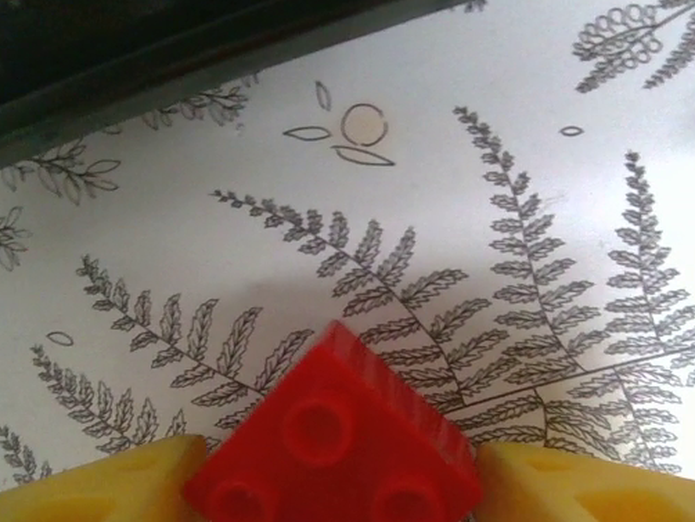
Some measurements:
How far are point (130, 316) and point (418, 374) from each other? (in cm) Around 5.3 centimeters.
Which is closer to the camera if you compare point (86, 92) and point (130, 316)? Point (86, 92).
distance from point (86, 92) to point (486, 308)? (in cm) Around 6.7 centimeters.
